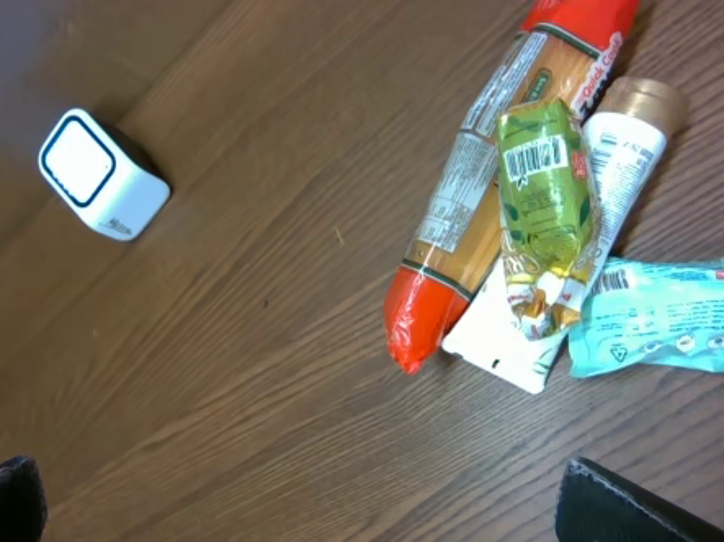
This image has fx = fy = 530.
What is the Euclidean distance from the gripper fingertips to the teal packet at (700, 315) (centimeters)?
31
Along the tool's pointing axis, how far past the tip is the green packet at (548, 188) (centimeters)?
23
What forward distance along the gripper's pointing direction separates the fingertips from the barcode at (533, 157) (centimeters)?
24
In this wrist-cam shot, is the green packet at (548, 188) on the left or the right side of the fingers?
right
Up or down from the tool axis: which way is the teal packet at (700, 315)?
down
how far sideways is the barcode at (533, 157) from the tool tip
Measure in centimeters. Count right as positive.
+14
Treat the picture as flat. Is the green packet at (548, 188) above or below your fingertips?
above
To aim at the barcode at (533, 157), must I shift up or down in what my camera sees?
up
